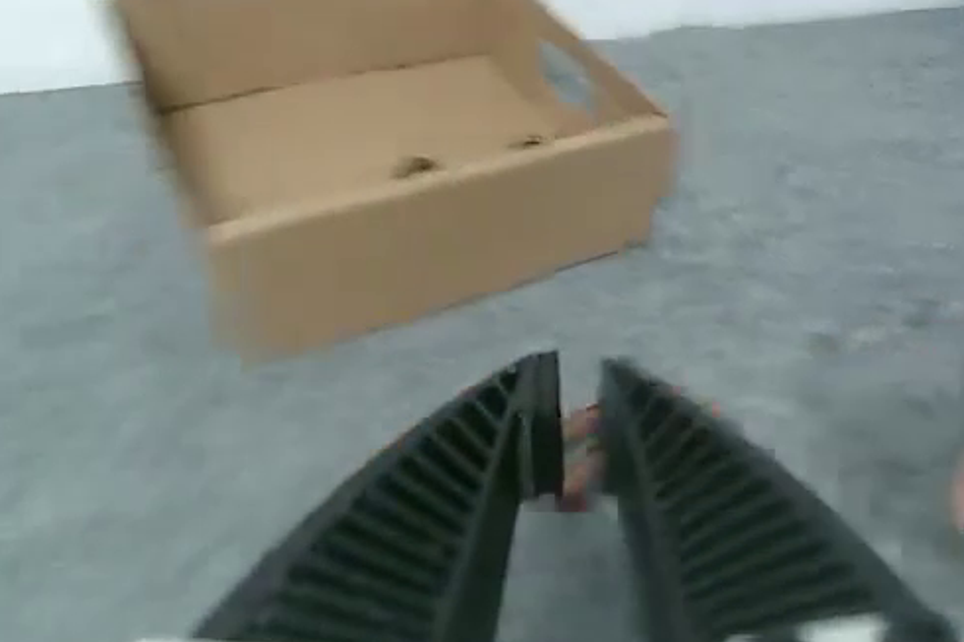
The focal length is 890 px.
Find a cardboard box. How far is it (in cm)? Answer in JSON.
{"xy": [412, 241], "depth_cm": 33.2}
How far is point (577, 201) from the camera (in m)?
0.368
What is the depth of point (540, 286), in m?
0.384
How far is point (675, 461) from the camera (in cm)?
9.9
